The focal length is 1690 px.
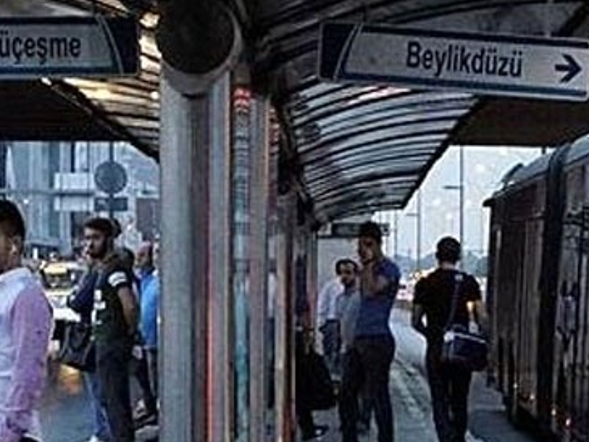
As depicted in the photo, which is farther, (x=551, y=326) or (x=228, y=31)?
(x=551, y=326)

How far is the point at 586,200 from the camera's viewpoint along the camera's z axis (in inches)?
575

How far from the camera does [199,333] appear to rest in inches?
249

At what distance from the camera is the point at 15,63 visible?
7.09 meters

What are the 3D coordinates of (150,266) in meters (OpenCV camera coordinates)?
(-1.36, 0.44, 16.08)

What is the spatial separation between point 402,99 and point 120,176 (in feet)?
42.1

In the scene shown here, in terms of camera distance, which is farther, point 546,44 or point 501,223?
point 501,223

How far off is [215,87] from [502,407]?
17.5 m

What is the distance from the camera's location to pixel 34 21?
700 centimetres

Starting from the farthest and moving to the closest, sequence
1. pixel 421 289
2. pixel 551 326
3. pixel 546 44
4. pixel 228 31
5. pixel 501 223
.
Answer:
pixel 501 223, pixel 551 326, pixel 421 289, pixel 546 44, pixel 228 31

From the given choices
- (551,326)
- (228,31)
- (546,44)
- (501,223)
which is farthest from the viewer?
(501,223)

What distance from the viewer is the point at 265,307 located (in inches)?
357

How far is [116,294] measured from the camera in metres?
13.2

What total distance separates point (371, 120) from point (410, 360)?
2342cm

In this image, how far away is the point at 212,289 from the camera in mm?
6345

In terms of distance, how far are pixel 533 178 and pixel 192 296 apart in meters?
12.7

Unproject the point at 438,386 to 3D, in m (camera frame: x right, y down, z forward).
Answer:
(1.15, 1.32, 13.46)

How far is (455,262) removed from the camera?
539 inches

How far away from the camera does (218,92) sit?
20.8ft

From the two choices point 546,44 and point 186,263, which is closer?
point 186,263

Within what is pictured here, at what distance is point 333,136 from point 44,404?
26.8 feet

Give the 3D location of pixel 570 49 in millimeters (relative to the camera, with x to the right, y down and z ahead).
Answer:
(1299, -809, 7909)

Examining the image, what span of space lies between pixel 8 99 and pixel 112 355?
56.8ft
